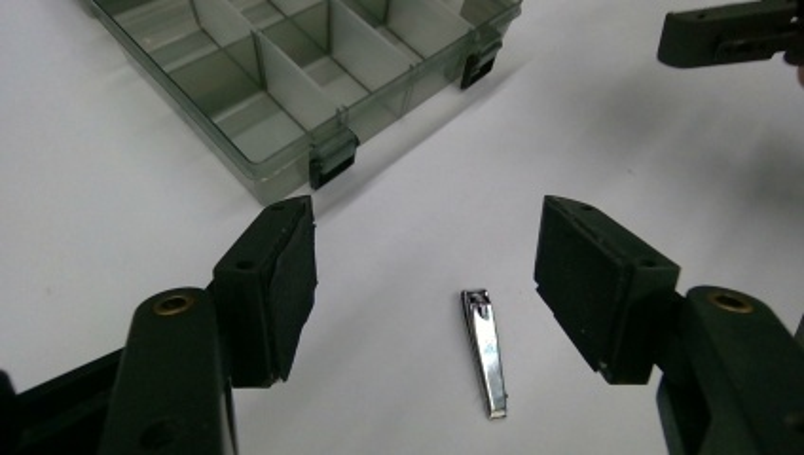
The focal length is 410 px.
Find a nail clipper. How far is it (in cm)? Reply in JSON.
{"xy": [484, 353], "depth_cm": 18.7}
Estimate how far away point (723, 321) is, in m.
0.07
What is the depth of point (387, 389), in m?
0.18
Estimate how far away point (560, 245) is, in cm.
9.3
